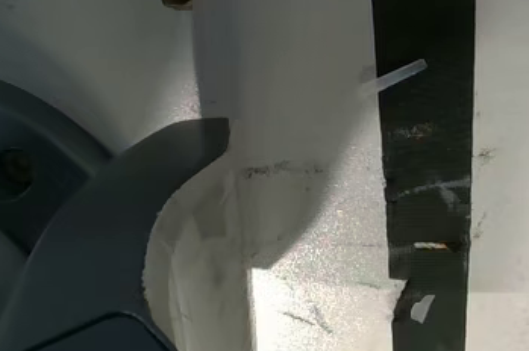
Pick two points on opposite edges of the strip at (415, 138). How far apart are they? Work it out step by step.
Real size ≈ 2.1 cm
Edges: (380, 138), (471, 140)
Size in the image = √((471 − 380)² + (140 − 138)²) = 91 px
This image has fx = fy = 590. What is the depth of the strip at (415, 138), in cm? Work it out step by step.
Depth = focal length × real size / size in the image = 590 × 2.1 / 91 = 13.6 cm
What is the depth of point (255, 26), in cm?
13.3
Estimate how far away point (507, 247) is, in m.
0.15
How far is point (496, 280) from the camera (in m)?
0.16
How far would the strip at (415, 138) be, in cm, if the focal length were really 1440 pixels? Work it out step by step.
Depth = focal length × real size / size in the image = 1440 × 2.1 / 91 = 33.2 cm
